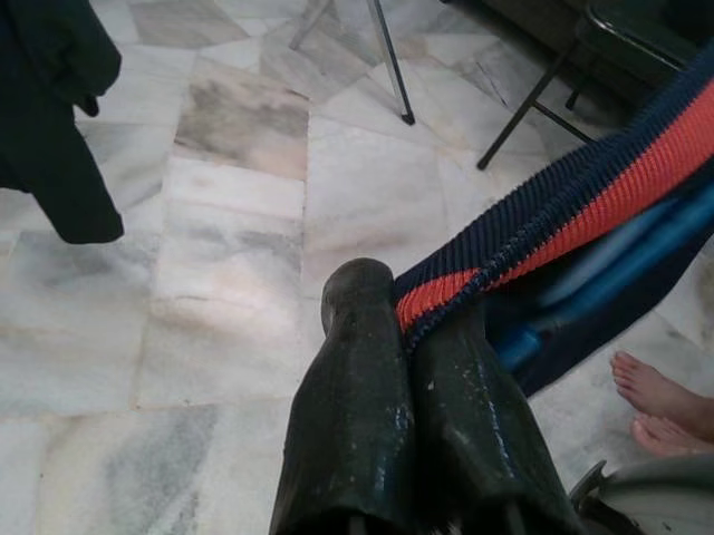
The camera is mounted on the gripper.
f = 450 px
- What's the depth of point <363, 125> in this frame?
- 111.3 centimetres.
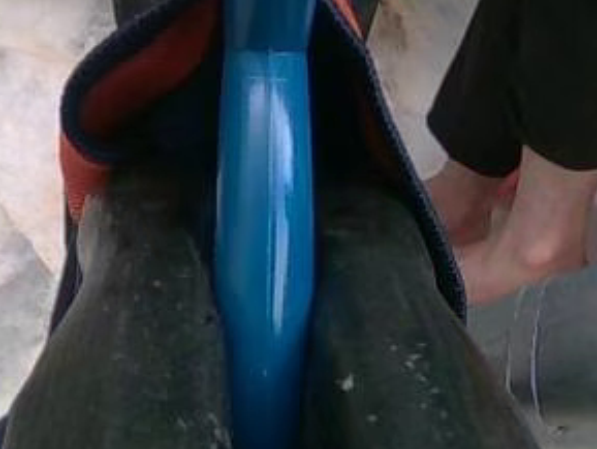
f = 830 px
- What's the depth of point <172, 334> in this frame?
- 6.2 centimetres.
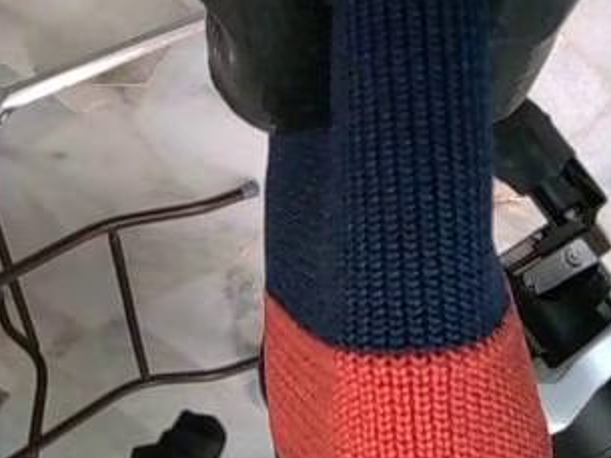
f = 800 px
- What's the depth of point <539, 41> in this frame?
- 7.6 centimetres.
